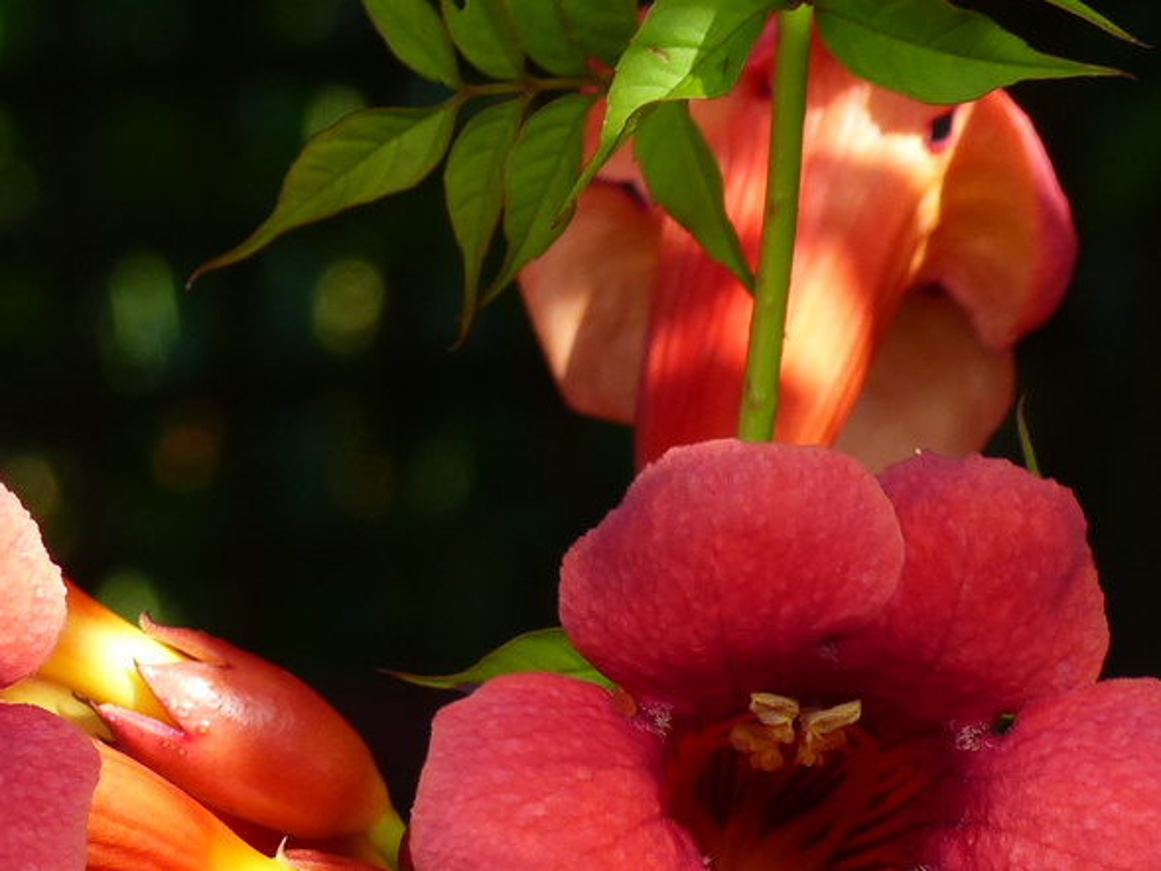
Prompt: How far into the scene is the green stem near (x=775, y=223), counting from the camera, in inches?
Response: The green stem near (x=775, y=223) sits about 9.7 in away.

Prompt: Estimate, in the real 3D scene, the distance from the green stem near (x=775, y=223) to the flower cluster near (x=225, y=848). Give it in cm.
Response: Approximately 6.2 cm.

